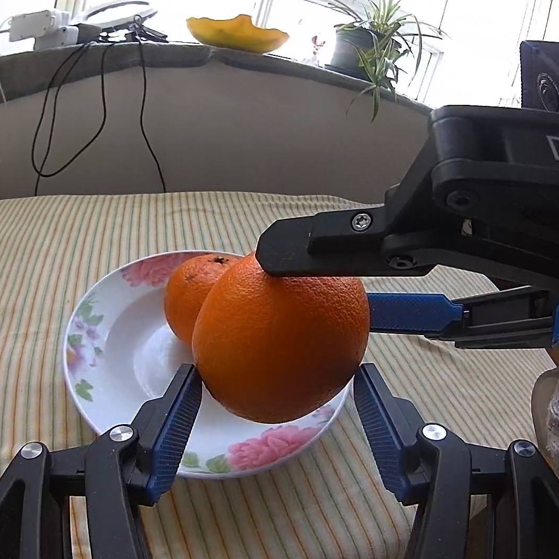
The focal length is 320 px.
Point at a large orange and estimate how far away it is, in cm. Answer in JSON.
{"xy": [277, 345], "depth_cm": 9.8}
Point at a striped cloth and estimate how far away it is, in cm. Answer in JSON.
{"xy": [274, 543], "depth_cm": 12.5}
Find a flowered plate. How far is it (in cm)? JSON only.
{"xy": [121, 355], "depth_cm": 18.1}
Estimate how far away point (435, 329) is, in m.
0.125
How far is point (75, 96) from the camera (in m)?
0.346
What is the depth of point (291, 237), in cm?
9.5
